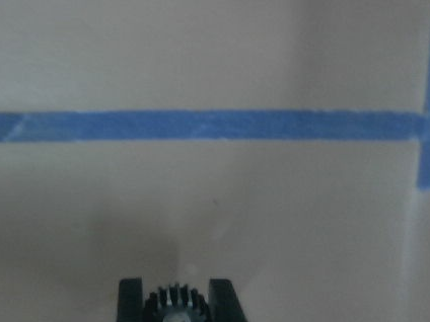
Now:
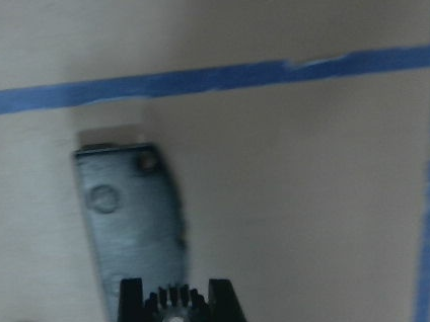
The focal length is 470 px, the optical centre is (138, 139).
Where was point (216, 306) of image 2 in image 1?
on the gripper
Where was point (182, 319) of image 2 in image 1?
moved
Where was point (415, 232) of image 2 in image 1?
out of view
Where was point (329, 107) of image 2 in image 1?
out of view
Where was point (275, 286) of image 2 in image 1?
out of view
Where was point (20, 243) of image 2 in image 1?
out of view
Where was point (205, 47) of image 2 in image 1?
out of view
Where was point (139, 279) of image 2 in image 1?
on the gripper
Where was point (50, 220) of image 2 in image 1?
out of view
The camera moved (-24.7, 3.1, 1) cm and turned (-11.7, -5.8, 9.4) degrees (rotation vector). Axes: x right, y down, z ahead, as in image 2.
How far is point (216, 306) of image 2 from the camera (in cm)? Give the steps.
Match in image 1: it moves with the camera, so can't triangulate
Depth by eye ≈ 13.9 cm
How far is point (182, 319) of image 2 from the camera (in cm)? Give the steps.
Match in image 1: it moved, so can't triangulate
Depth by eye ≈ 14.3 cm
